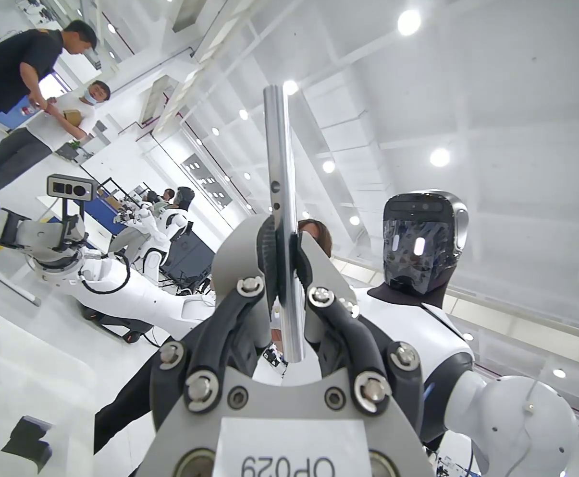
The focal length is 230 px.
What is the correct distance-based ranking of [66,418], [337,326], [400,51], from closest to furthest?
[337,326] < [66,418] < [400,51]

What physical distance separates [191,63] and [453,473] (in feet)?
20.985

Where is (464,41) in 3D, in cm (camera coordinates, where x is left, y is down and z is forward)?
(-181.8, -205.1, 218.0)

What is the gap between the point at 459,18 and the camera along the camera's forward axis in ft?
6.829

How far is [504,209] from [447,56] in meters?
2.136

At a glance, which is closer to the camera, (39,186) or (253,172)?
(39,186)

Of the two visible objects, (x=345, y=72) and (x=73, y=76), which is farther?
(x=73, y=76)

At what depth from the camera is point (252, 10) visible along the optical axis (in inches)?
127.22

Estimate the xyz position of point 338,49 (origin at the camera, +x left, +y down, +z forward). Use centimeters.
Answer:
(-66.6, -259.0, 302.7)

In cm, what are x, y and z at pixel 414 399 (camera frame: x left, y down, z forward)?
(-3.5, 4.5, 6.3)

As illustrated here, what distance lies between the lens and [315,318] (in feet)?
0.278

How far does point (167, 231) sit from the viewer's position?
2221mm

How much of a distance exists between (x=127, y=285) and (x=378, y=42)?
363.0 centimetres

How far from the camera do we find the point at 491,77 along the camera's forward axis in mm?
2235

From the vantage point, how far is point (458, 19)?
2088mm

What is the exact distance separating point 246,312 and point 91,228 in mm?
2536

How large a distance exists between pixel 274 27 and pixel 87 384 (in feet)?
14.659

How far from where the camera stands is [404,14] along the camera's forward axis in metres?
2.338

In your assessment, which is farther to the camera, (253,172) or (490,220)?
(253,172)

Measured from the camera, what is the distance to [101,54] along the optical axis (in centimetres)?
423.9

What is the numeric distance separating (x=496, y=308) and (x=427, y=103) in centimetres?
406.7

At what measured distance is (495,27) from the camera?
193.4 centimetres

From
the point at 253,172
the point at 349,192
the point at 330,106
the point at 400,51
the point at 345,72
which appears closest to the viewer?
the point at 400,51
